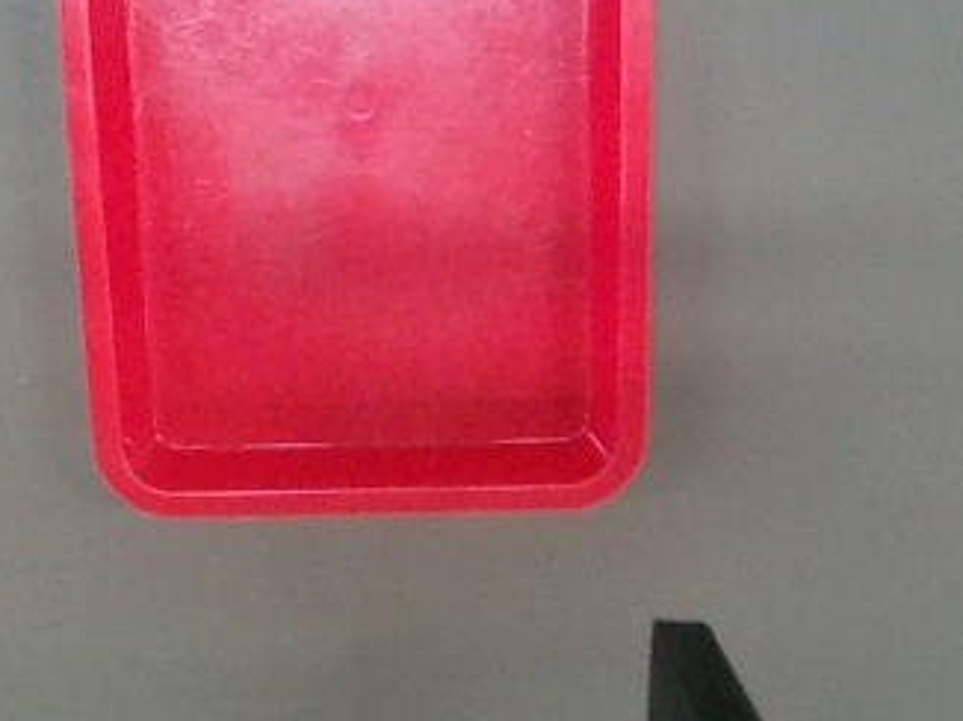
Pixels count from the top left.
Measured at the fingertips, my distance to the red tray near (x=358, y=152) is 40 centimetres.
